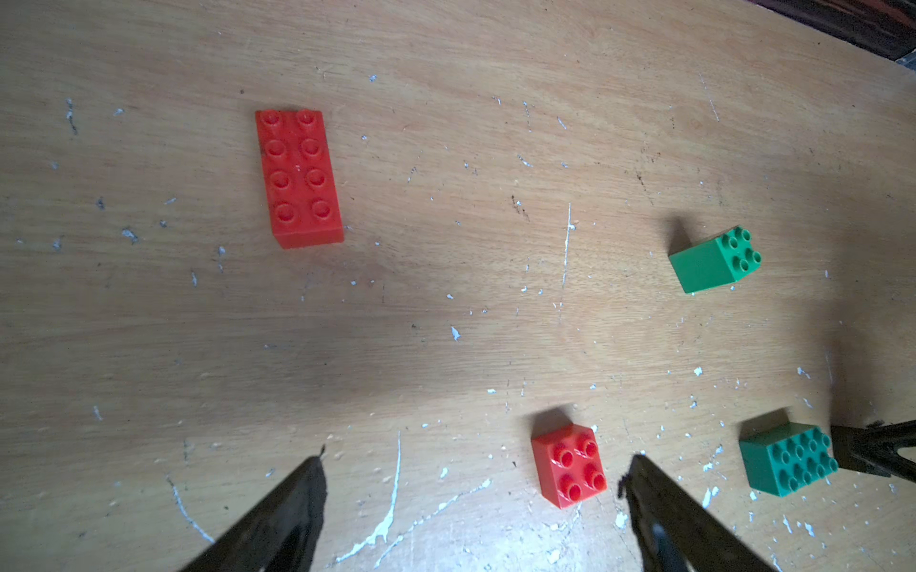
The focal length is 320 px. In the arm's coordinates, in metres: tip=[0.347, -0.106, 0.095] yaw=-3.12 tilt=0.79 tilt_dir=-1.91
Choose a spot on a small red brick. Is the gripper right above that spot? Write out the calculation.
Small red brick: pixel (569, 465)
Where the gripper would land: (415, 429)
Error right in the image ≈ 0.080 m
Error up in the image ≈ -0.018 m
Image right, in the arm's axes = (cos(yaw), sin(yaw)) = (cos(-3.12), sin(-3.12)) = (-1.000, -0.022)
Image up, in the arm's axes = (-sin(yaw), cos(yaw)) = (0.022, -1.000)
Move = error right × image right + error up × image up = 0.080 × (-1.000, -0.022) + (-0.018) × (0.022, -1.000) = (-0.080, 0.016) m
Target = tip + move = (0.347, -0.106) + (-0.080, 0.016) = (0.267, -0.090) m
Distance to move = √((-0.080)² + 0.016²) = 0.082 m
Lined up (within 0.02 m)? 0.082 ≥ 0.02, so no
